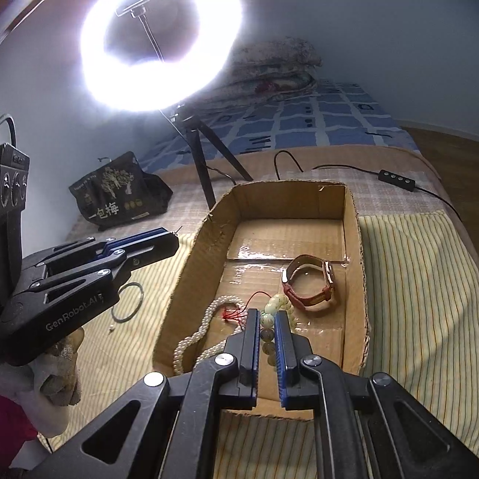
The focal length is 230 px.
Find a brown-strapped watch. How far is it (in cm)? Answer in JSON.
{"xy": [305, 260], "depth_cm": 26.0}
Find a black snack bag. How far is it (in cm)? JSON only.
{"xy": [114, 195], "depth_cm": 40.0}
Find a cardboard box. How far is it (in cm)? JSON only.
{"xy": [264, 223], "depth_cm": 33.0}
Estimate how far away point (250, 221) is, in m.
0.34
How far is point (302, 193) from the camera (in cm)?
29.4
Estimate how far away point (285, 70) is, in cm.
74.1
